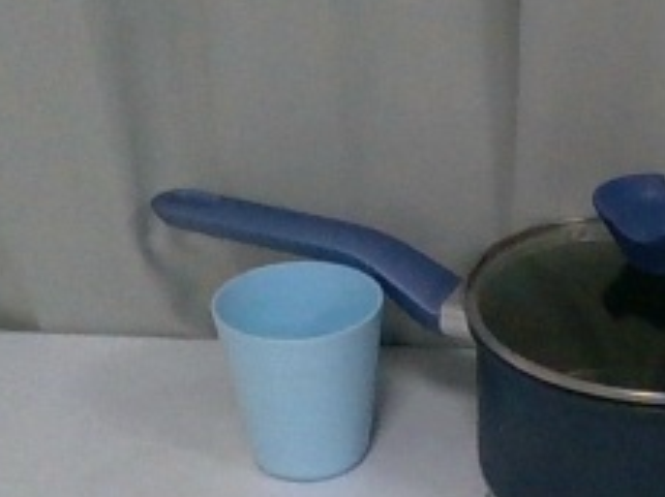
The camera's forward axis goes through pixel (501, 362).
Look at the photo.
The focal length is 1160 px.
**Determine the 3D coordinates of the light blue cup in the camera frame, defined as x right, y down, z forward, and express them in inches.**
(-4.3, -0.9, 21.8)

